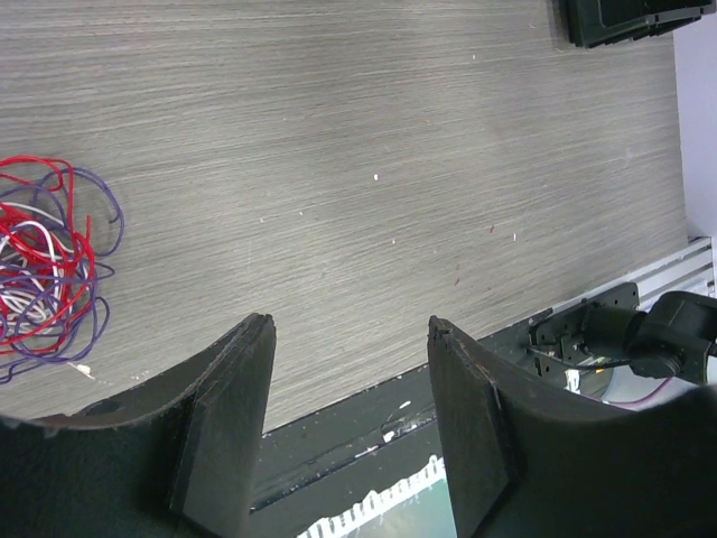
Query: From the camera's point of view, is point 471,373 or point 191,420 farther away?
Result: point 471,373
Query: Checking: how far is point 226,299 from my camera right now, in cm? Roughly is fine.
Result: 35
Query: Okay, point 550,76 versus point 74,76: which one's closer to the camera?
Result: point 74,76
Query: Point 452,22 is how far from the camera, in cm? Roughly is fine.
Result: 43
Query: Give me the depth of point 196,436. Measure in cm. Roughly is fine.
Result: 8
